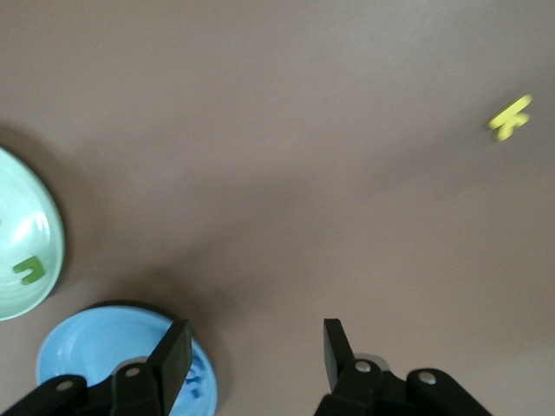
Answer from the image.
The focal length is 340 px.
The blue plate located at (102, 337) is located 29.3 cm from the end effector's fingertips.
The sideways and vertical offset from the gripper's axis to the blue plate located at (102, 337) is 18.5 cm left and 10.8 cm down.
